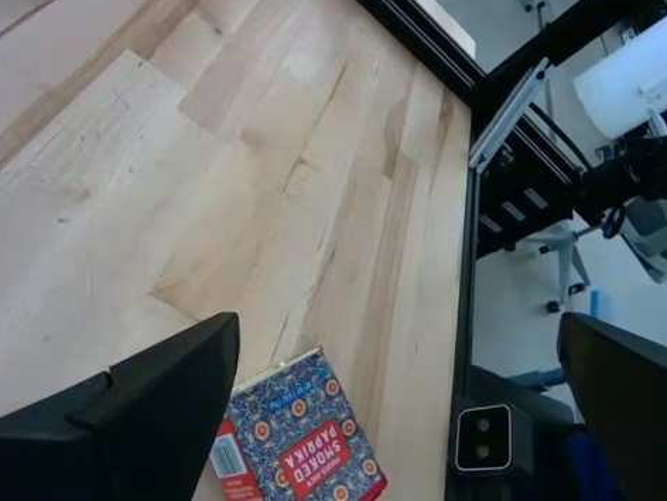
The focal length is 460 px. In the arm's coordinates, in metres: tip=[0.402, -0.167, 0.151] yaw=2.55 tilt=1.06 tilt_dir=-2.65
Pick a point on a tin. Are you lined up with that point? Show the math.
Tin: at (301, 438)
Where the gripper would land if lowered vertically: (165, 424)
Gap right in the image ≈ 0.050 m
Gap up in the image ≈ -0.006 m
Image right, in the arm's axes = (cos(yaw), sin(yaw)) = (cos(2.55), sin(2.55)) = (-0.830, 0.558)
Image up, in the arm's axes = (-sin(yaw), cos(yaw)) = (-0.558, -0.830)
Move = gap right × image right + gap up × image up = 0.050 × (-0.830, 0.558) + (-0.006) × (-0.558, -0.830) = (-0.038, 0.033) m
Target = tip + move = (0.402, -0.167) + (-0.038, 0.033) = (0.364, -0.134) m
Length of the move = √((-0.038)² + 0.033²) = 0.050 m
Lined up (within 0.02 m)? 0.050 ≥ 0.02, so no
